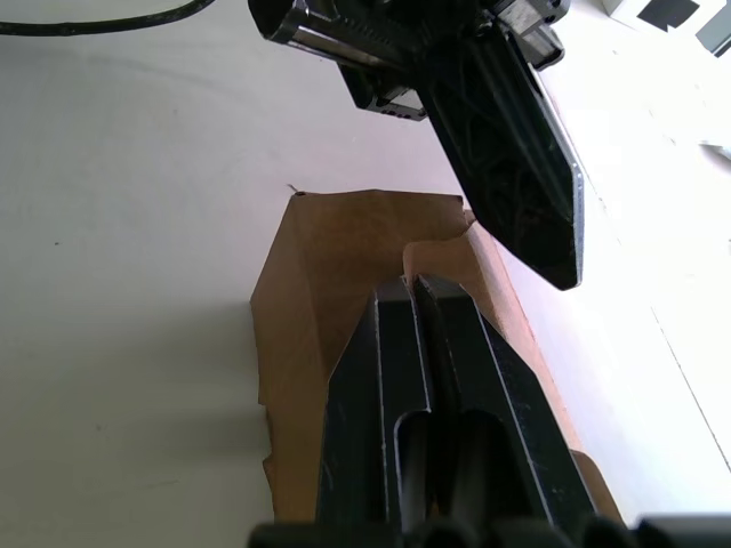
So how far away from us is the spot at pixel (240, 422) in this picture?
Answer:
143 mm.
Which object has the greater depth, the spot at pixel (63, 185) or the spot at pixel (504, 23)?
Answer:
The spot at pixel (63, 185).
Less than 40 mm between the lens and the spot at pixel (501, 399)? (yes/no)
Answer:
No.
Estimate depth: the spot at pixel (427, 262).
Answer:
115 mm.
